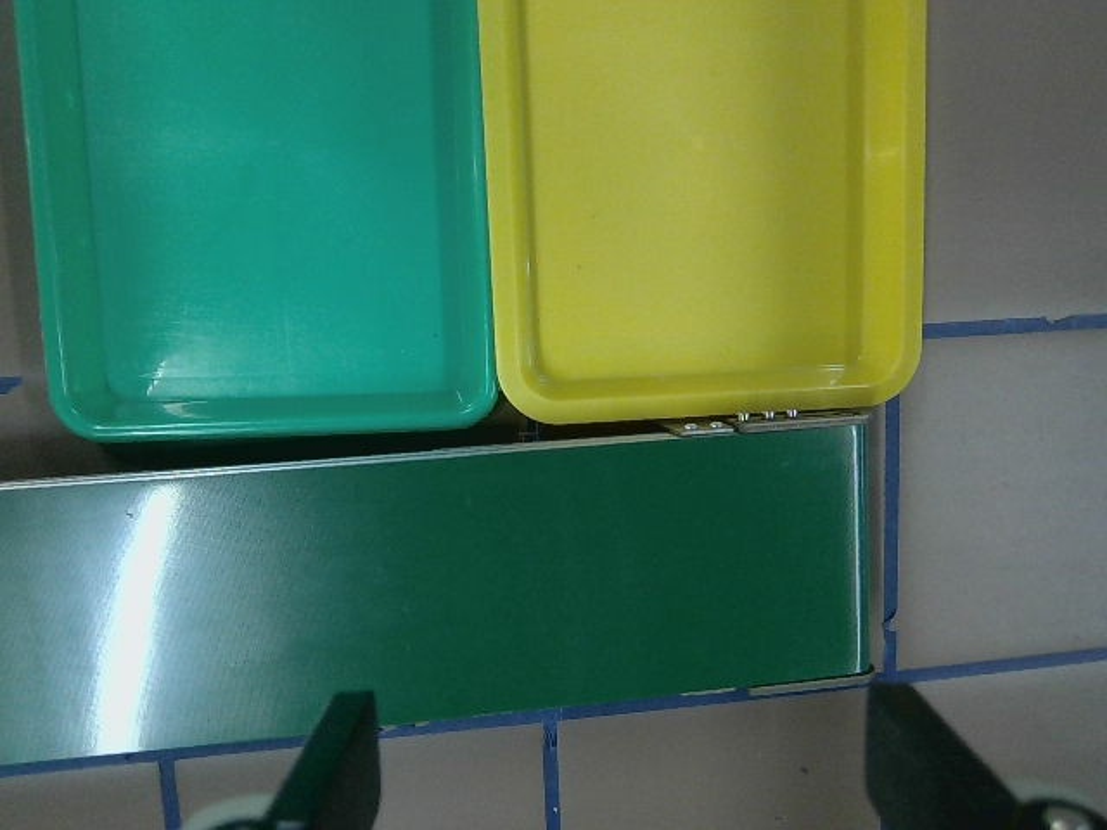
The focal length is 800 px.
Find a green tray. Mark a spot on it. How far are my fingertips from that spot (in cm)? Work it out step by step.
Where the fingertips would meet: at (616, 704), depth ≈ 16.0 cm
Green tray: at (260, 168), depth ≈ 46.6 cm
Forward = object depth − fingertip depth = 46.6 − 16.0 = 30.6 cm
Right of the fingertips ≈ -18.4 cm
Down from the fingertips ≈ -20.0 cm
Distance = √(forward² + right² + down²) = √(30.6² + (-18.4)² + (-20.0)²) = 40.9 cm
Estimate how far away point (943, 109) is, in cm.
50.8
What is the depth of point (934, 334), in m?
0.527
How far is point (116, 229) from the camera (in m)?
0.459
